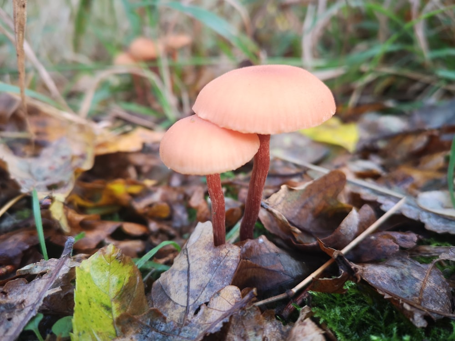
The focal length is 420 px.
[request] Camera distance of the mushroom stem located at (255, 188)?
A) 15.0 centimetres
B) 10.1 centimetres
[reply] A
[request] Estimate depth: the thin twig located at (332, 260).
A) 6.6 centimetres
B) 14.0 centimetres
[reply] B
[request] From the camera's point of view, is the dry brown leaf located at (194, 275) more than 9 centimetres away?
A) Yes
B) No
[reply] A
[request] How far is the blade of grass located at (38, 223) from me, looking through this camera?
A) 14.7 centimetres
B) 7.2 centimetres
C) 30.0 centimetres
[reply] A
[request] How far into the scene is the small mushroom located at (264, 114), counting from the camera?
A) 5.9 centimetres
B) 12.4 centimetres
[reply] B
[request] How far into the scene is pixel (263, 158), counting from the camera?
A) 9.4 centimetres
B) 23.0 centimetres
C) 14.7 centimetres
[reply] C
